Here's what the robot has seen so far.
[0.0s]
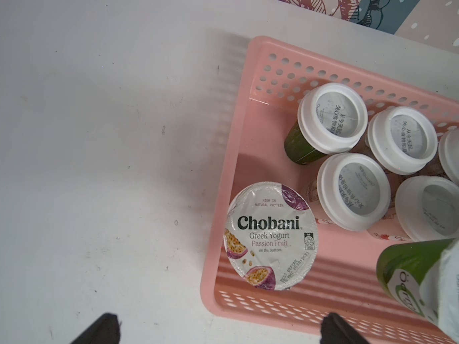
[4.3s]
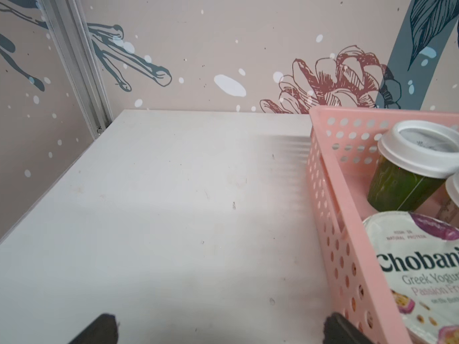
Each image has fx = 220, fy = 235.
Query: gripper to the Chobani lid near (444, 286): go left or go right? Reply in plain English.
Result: Aligning the TCP with the Chobani lid near (444, 286) requires a shift to the right.
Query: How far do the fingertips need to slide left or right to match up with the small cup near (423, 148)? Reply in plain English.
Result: The side offset from the fingertips to the small cup near (423, 148) works out to 18.1 cm right.
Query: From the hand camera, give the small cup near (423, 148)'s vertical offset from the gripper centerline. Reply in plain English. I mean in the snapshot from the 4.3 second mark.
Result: To line the gripper up with the small cup near (423, 148) in its own frame, it must move 3.2 cm up.
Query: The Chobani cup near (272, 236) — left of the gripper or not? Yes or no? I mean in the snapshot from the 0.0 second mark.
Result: No
